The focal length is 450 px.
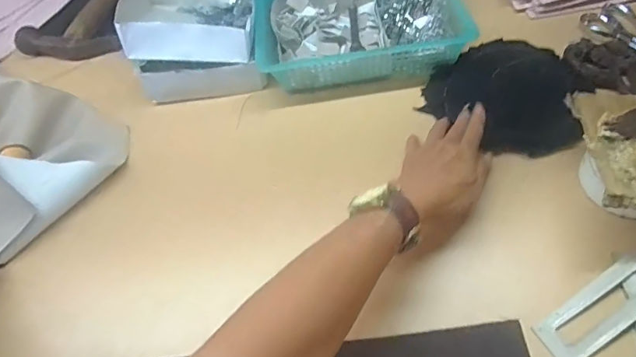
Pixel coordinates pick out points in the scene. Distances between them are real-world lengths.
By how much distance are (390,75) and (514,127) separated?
0.516ft

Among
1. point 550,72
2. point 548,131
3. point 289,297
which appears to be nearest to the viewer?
point 289,297

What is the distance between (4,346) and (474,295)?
38.9cm

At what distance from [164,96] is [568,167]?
0.449 metres

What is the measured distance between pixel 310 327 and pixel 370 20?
0.423m

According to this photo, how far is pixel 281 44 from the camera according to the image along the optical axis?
0.544 metres

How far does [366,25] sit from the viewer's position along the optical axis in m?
0.567

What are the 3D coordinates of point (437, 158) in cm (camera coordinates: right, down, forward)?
(10.8, -1.8, 39.3)

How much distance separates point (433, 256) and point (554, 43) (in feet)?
1.056

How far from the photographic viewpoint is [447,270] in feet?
1.280

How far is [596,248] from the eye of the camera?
373mm

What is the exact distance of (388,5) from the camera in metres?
0.576

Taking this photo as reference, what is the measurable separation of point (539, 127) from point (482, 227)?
136 mm

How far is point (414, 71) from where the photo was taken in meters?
0.525

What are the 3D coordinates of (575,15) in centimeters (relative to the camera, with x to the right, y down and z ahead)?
(33.2, -21.0, 54.1)

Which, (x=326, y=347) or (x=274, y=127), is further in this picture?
(x=274, y=127)

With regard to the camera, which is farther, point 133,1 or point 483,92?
point 133,1

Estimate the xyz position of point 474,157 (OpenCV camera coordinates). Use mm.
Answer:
(144, -19, 398)

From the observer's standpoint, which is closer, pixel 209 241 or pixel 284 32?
pixel 209 241

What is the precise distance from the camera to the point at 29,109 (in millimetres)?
537

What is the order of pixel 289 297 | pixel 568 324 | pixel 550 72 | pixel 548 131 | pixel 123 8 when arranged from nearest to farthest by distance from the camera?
pixel 289 297
pixel 568 324
pixel 548 131
pixel 550 72
pixel 123 8

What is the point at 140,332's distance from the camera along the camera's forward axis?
423mm

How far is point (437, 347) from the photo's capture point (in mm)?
361
